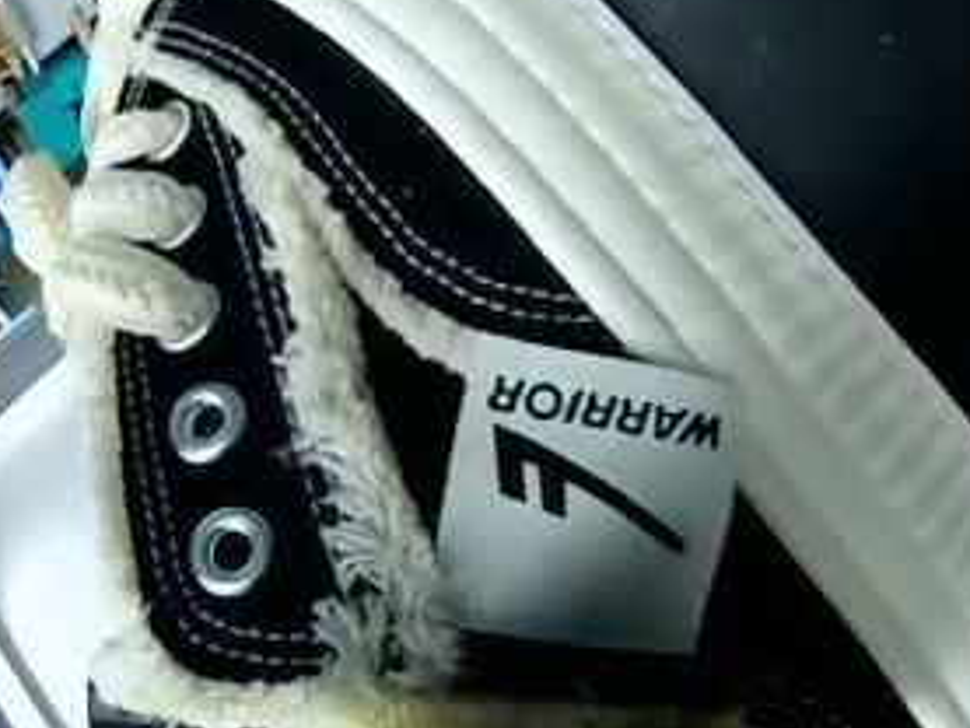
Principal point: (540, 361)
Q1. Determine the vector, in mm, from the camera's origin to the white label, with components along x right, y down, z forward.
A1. [3, 11, 81]

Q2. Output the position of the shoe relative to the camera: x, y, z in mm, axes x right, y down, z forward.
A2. [-23, -30, 94]

